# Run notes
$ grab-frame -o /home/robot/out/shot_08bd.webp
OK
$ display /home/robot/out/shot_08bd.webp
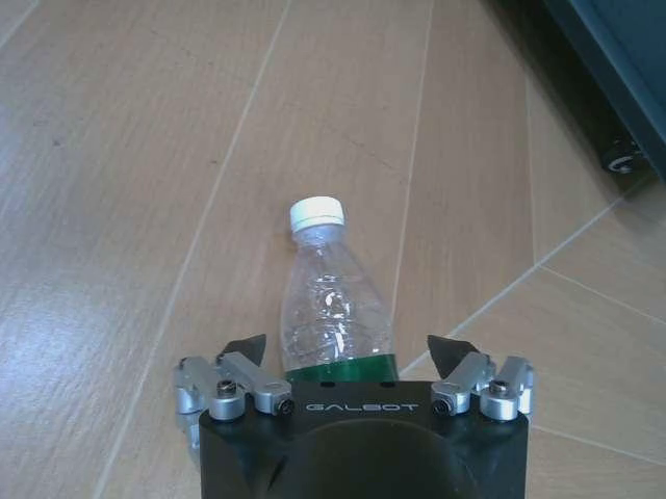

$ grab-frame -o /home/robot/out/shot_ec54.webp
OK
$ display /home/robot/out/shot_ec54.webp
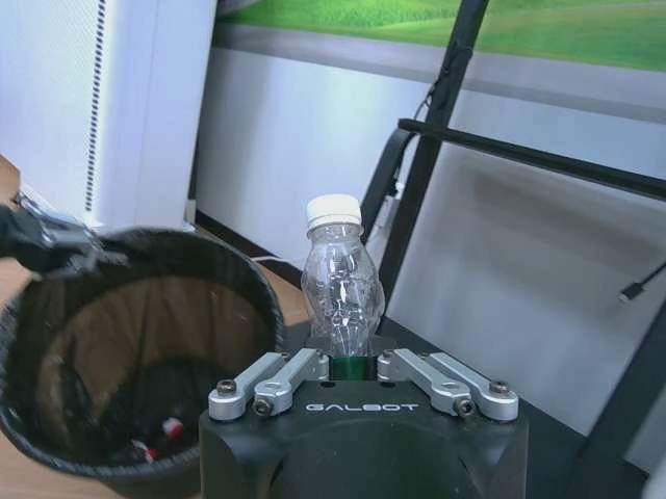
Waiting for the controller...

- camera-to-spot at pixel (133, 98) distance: 104cm
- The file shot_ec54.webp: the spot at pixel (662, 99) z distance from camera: 73cm
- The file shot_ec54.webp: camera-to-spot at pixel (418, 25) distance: 101cm
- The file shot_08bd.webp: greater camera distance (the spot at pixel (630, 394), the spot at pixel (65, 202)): the spot at pixel (630, 394)
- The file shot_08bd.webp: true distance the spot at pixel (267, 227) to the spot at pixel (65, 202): 12cm
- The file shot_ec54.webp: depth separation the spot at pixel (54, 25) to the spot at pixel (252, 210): 40cm
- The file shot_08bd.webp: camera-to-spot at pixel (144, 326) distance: 22cm
